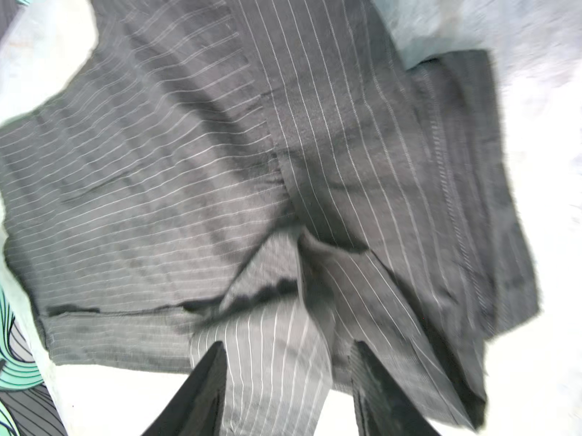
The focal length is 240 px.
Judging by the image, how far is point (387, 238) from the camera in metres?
0.199

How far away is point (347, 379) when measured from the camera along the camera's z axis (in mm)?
235

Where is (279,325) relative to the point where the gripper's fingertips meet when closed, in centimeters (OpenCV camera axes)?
(-0.7, 3.7, 11.6)

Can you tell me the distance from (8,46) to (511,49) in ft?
1.878

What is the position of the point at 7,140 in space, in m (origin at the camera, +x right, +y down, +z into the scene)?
(-0.458, -0.117, 0.380)

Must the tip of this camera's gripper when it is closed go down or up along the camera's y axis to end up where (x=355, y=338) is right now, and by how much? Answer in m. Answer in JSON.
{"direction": "down", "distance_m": 0.051}

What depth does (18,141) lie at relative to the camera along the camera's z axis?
368 mm

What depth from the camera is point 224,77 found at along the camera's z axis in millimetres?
219

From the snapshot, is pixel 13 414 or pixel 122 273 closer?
pixel 122 273

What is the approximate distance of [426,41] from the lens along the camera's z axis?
163 mm

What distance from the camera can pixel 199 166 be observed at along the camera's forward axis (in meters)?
0.250

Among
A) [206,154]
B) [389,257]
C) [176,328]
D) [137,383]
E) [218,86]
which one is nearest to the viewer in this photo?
[389,257]

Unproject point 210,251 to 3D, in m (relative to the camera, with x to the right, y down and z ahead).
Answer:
(-0.090, 0.035, 0.270)

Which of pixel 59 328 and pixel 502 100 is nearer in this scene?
pixel 502 100

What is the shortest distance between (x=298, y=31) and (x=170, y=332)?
1.160 feet

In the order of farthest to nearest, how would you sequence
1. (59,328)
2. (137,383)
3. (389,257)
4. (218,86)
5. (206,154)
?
(59,328) → (137,383) → (206,154) → (218,86) → (389,257)

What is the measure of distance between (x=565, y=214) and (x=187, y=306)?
0.352 meters

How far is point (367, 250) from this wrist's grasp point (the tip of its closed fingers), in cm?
13.3

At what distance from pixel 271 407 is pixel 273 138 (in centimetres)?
25.5

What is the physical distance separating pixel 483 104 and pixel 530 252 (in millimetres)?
97

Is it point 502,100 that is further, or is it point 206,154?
point 206,154

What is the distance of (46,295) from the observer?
0.441 m

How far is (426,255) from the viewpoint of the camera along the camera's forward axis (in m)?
0.192

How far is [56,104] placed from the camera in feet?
1.039

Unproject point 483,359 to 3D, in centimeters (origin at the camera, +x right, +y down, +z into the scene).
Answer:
(14.5, 10.0, 19.0)

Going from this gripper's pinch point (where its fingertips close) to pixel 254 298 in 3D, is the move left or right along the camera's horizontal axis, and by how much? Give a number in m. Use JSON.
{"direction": "left", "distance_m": 0.032}

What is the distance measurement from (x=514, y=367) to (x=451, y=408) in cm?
5.4
